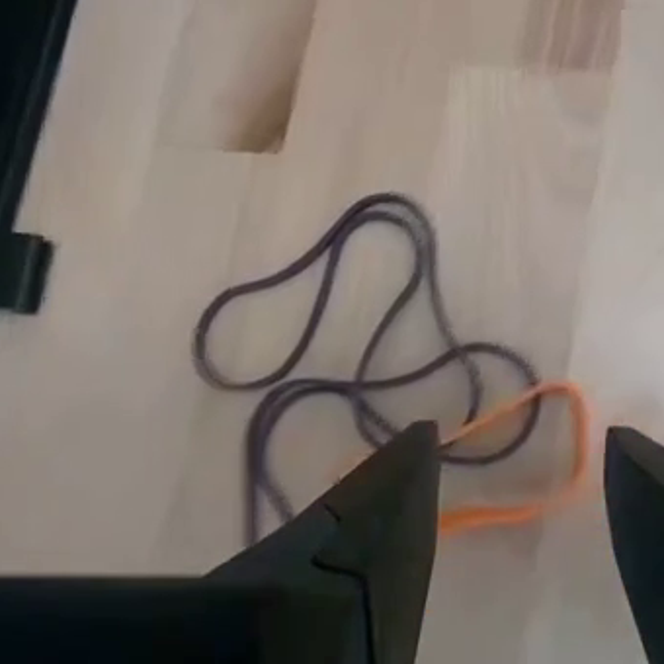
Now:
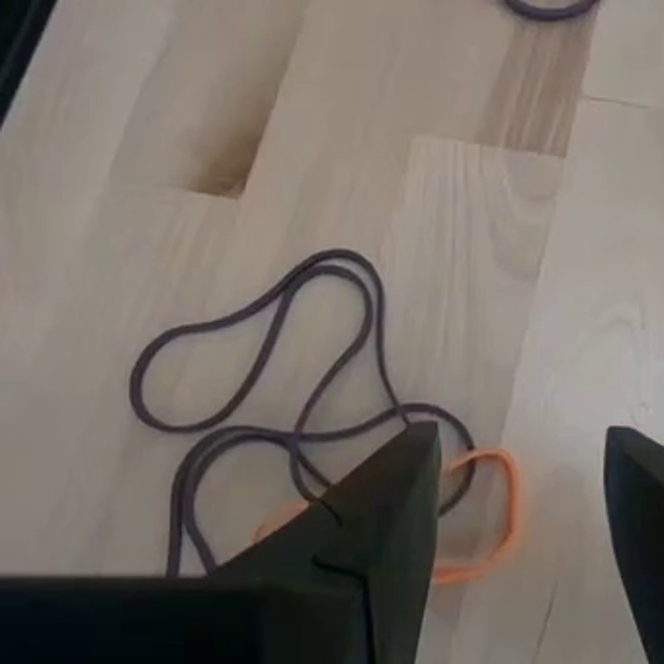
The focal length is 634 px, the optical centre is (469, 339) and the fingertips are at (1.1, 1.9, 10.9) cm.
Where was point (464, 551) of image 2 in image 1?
[538, 487]
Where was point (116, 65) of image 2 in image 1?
[146, 36]
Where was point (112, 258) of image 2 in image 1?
[164, 227]
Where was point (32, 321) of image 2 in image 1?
[98, 294]
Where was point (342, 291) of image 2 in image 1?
[391, 236]
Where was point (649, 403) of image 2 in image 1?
out of view
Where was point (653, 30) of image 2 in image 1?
out of view
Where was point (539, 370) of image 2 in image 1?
[601, 298]
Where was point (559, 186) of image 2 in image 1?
[608, 104]
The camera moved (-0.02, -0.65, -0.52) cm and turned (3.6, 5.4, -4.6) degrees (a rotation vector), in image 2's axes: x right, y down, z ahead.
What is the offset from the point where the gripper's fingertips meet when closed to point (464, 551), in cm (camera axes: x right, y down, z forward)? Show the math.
In image 1: (538, 487)
Lens distortion: small, but the shift is too small to rely on once the turn is undone
Depth ~ 16.2 cm
Right of the camera = (x - centre x) * depth / focal length = (464 - 469) * 16.2 / 634 = -0.1 cm
Down from the camera = (y - centre y) * depth / focal length = (551 - 339) * 16.2 / 634 = 5.4 cm
From the fingertips = (right, down, depth) - fingertips = (-0.1, 5.4, 16.2) - (1.1, 1.9, 10.9) = (-1.2, 3.5, 5.3) cm
Is that point where the fingertips would close? no
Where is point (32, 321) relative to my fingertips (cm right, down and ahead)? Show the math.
In image 1: (98, 294)
Lens distortion: small
Corrected for the turn = (98, 294) rotated by (-3.6, -5.4, 4.6) degrees = (18, 299)
Shift in y = 299 - 321 = -22 px
Pixels from centre = 299 - 339 = -40 px
Depth = (focal length * move down - pixels from centre * move ahead) / shift = (634 * (-0.65) - (-40) * (-0.52)) / (-22) = (-412.1 - 20.8) / (-22) = -432.9 / (-22) = 19.7 cm
Right of the camera ~ -13.8 cm
Down from the camera ~ -0.6 cm
From the fingertips = (right, down, depth) - fingertips = (-13.8, -0.6, 19.7) - (1.1, 1.9, 10.9) = (-14.9, -2.5, 8.8) cm
Is that point where the fingertips would close? no
